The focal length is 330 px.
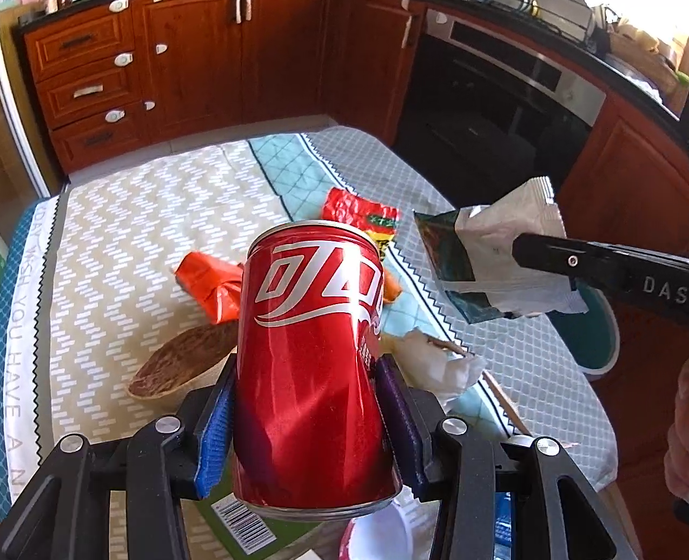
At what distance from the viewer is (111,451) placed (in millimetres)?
61

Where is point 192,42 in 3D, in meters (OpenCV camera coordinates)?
(-0.539, -0.895, 0.911)

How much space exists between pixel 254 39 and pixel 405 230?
117.1 centimetres

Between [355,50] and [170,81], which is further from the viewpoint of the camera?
[355,50]

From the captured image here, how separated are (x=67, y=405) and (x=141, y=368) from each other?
0.089 meters

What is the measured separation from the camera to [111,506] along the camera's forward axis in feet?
0.508

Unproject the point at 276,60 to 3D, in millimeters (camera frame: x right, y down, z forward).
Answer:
(-260, -915, 1146)

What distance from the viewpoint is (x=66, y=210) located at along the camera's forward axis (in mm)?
323

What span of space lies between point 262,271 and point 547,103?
0.805 metres

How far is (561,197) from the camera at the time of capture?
64.7cm

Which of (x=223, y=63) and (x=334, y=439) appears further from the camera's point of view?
(x=223, y=63)

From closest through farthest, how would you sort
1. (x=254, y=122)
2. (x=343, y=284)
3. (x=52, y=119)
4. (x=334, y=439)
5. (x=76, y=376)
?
(x=334, y=439), (x=343, y=284), (x=76, y=376), (x=52, y=119), (x=254, y=122)

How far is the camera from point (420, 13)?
2.503 ft

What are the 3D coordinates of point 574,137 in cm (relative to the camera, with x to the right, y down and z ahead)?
(52.4, -31.1, 56.2)

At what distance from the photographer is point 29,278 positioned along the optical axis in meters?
0.249

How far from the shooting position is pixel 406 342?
8.98 inches

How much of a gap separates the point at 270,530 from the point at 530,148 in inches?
34.23

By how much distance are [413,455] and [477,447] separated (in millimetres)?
16

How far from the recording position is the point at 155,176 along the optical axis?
14.91 inches

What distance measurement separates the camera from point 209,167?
0.401 metres

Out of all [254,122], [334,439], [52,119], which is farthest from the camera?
[254,122]

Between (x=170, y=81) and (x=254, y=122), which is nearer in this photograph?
(x=170, y=81)

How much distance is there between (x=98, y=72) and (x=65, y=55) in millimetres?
166
